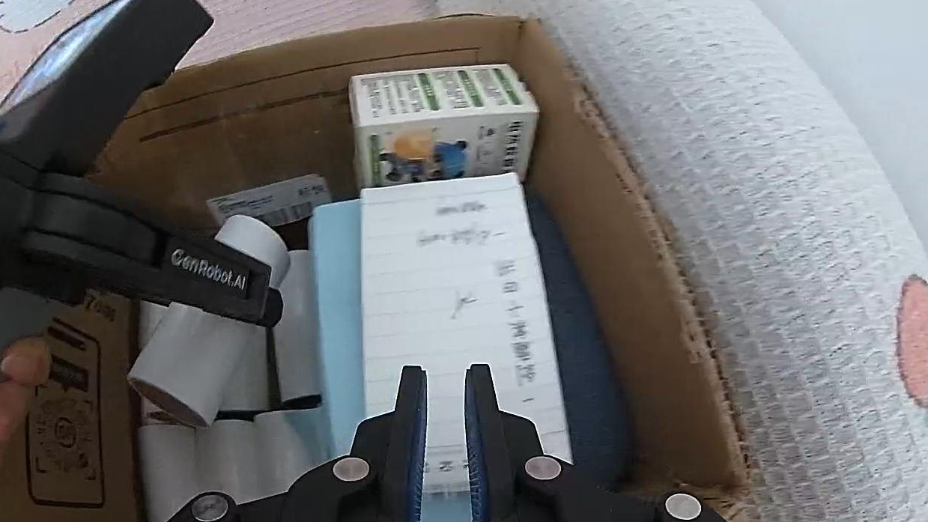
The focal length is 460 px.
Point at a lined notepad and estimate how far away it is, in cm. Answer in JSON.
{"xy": [449, 261], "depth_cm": 19.2}
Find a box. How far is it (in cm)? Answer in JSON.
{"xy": [461, 122], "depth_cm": 20.6}
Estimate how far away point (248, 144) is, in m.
0.241
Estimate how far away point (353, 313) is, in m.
0.189
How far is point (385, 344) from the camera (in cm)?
17.4
